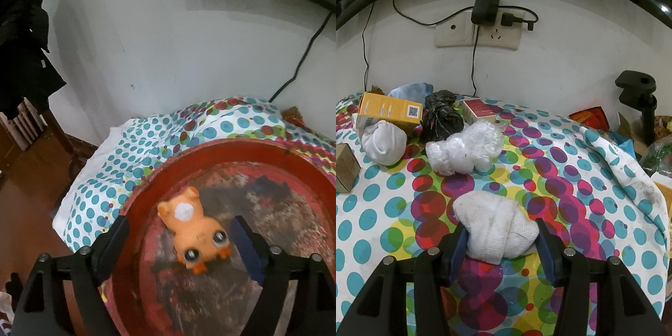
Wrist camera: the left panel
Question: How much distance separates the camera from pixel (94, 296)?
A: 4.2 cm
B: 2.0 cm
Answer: A: 4.2 cm

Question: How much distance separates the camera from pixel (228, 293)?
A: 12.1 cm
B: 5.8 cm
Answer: A: 12.1 cm

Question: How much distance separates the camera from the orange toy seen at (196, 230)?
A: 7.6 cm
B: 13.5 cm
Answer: B: 13.5 cm

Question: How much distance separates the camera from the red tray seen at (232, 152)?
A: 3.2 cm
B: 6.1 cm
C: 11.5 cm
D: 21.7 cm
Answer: D: 21.7 cm

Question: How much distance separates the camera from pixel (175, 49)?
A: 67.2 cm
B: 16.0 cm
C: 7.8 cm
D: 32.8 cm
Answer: D: 32.8 cm

